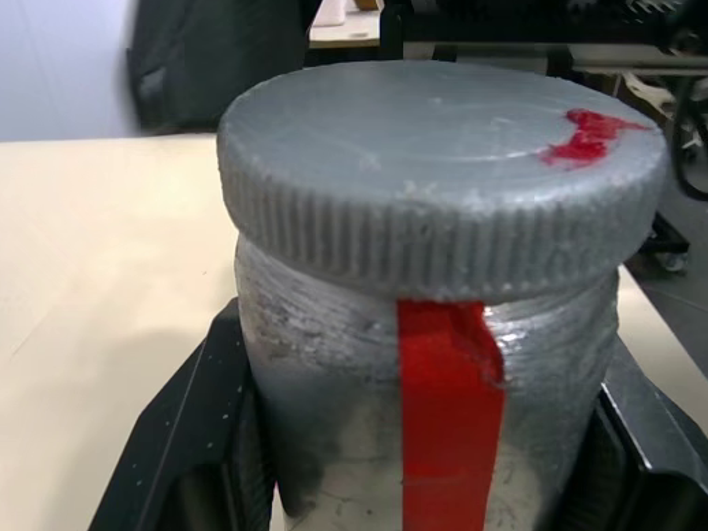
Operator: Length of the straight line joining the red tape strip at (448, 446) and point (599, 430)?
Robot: Close to 0.02 metres.
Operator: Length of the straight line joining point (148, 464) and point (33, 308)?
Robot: Close to 0.36 metres.
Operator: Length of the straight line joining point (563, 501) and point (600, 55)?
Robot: Close to 0.09 metres.
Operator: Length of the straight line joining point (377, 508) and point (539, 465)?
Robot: Close to 0.02 metres.
